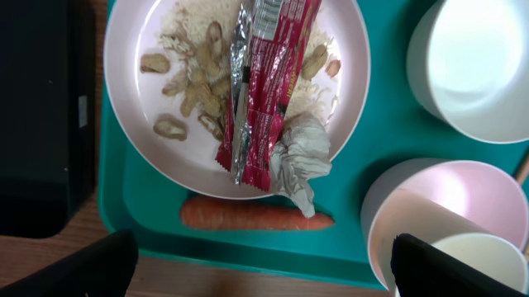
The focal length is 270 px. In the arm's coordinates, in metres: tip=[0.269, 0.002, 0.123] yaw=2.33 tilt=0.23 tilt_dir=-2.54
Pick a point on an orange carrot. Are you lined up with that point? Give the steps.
Orange carrot: at (208, 214)
Where the gripper would land: (259, 170)
Offset right in the picture ~ -0.039 m
Offset up in the picture ~ -0.043 m
Picture right, in the arm's axes = (cos(yaw), sin(yaw)) = (cos(2.33), sin(2.33)) = (-0.688, 0.725)
Picture up, in the arm's axes = (-sin(yaw), cos(yaw)) = (-0.725, -0.688)
Move = offset right * picture right + offset up * picture up = -0.039 * (-0.688, 0.725) + (-0.043) * (-0.725, -0.688) = (0.058, 0.001) m
New position = tip + move = (0.269, 0.002) + (0.058, 0.001) = (0.327, 0.003) m
Distance to move = sqrt(0.058**2 + 0.001**2) = 0.058 m
Lined up (within 0.02 m)? 0.058 >= 0.02, so no
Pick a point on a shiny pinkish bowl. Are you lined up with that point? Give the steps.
Shiny pinkish bowl: at (467, 186)
Where the gripper would land: (259, 170)
Offset right in the picture ~ 0.173 m
Offset up in the picture ~ -0.025 m
Picture right, in the arm's axes = (cos(yaw), sin(yaw)) = (cos(2.33), sin(2.33)) = (-0.688, 0.725)
Picture up, in the arm's axes = (-sin(yaw), cos(yaw)) = (-0.725, -0.688)
Move = offset right * picture right + offset up * picture up = 0.173 * (-0.688, 0.725) + (-0.025) * (-0.725, -0.688) = (-0.101, 0.143) m
New position = tip + move = (0.269, 0.002) + (-0.101, 0.143) = (0.168, 0.145) m
Distance to move = sqrt((-0.101)**2 + 0.143**2) = 0.175 m
Lined up (within 0.02 m)? 0.175 >= 0.02, so no
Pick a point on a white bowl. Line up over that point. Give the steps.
White bowl: at (469, 44)
Where the gripper would land: (259, 170)
Offset right in the picture ~ 0.163 m
Offset up in the picture ~ 0.088 m
Picture right, in the arm's axes = (cos(yaw), sin(yaw)) = (cos(2.33), sin(2.33)) = (-0.688, 0.725)
Picture up, in the arm's axes = (-sin(yaw), cos(yaw)) = (-0.725, -0.688)
Move = offset right * picture right + offset up * picture up = 0.163 * (-0.688, 0.725) + 0.088 * (-0.725, -0.688) = (-0.176, 0.058) m
New position = tip + move = (0.269, 0.002) + (-0.176, 0.058) = (0.093, 0.060) m
Distance to move = sqrt((-0.176)**2 + 0.058**2) = 0.185 m
Lined up to begin with (within 0.02 m)? 0.185 >= 0.02, so no
